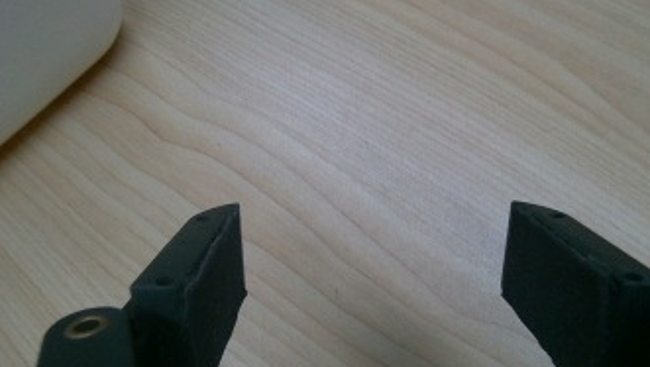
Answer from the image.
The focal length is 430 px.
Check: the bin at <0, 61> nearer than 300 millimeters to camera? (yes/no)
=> yes
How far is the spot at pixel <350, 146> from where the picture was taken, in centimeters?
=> 16.8 centimeters
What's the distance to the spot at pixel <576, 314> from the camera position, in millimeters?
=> 73 millimeters
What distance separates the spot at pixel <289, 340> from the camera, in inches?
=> 5.5 inches
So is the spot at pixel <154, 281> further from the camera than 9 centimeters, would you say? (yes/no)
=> no
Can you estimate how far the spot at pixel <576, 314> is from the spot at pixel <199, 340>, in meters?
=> 0.065 meters
